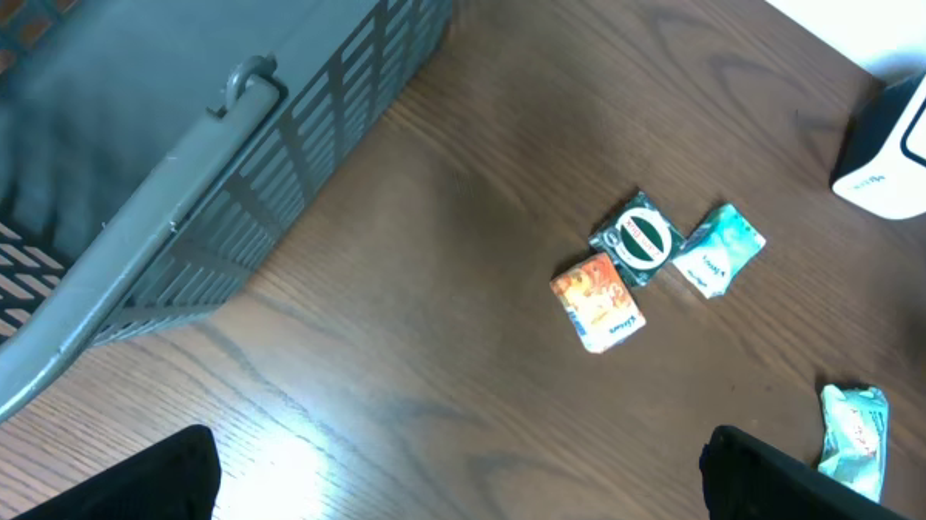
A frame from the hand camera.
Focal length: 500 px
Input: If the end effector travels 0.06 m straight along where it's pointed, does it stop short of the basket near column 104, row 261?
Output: yes
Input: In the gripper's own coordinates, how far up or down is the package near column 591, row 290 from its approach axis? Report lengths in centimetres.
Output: 12.6 cm down
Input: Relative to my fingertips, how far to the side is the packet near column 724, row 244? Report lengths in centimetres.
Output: 24.3 cm right
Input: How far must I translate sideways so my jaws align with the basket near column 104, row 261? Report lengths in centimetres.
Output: 11.8 cm left
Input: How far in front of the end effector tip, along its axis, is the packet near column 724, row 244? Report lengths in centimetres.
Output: 34.9 cm
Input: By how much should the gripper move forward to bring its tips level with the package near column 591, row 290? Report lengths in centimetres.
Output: 31.0 cm
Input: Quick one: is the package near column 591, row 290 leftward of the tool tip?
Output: no
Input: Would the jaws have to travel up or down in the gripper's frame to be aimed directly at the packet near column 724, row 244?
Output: down
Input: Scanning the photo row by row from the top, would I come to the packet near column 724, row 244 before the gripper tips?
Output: yes
